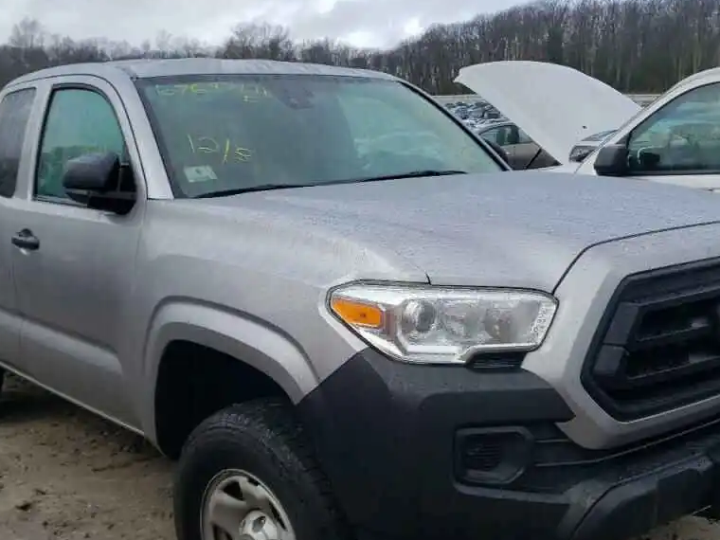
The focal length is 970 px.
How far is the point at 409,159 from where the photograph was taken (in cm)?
405

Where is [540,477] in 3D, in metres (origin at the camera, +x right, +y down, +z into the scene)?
(0.45, 0.52, 2.41)

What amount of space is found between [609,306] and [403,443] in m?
0.63

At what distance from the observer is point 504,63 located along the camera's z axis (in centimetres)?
847

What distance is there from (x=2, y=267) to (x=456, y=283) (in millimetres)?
2695

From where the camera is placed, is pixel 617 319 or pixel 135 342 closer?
pixel 617 319

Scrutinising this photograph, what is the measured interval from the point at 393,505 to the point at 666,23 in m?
84.6

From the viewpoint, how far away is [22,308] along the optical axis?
4259 mm

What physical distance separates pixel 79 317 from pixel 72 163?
0.67m

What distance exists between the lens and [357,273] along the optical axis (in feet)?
8.44

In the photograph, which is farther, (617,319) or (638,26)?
(638,26)

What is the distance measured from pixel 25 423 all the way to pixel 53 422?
0.53 feet

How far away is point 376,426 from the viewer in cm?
240

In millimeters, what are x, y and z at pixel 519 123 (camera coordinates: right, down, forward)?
(1277, -1165, 7884)

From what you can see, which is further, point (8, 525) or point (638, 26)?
point (638, 26)

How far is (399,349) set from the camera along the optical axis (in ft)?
8.03

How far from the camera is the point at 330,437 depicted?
2.51 metres

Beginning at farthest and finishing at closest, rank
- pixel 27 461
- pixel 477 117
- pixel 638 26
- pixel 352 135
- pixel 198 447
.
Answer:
1. pixel 638 26
2. pixel 477 117
3. pixel 27 461
4. pixel 352 135
5. pixel 198 447

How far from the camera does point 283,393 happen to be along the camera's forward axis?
9.60 feet

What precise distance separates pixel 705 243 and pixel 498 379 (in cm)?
82

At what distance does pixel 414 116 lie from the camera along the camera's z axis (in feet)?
14.6

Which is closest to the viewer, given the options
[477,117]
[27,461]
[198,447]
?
[198,447]

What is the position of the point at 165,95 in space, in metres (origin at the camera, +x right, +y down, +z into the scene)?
(-0.75, -0.67, 3.82)
